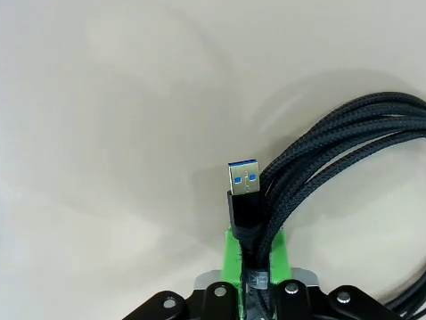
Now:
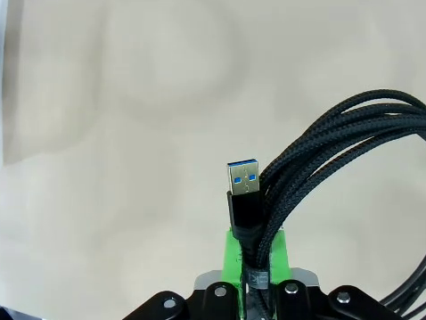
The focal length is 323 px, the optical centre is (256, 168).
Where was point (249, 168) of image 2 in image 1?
moved
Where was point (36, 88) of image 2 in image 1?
out of view
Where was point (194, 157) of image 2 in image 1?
[74, 262]
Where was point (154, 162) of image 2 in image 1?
[15, 258]
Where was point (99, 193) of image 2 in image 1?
out of view
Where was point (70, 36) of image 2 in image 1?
out of view
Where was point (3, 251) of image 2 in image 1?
out of view
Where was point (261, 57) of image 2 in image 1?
[200, 72]
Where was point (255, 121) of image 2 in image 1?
[182, 214]
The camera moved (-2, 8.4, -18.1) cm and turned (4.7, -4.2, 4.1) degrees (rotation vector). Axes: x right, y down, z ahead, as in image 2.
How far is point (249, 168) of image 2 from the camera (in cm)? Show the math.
Same point in image 1: it moved, so can't triangulate
Estimated depth ~ 12.8 cm
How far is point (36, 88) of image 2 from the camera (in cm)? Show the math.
Same point in image 1: out of view, so can't triangulate
Estimated depth ~ 30.7 cm
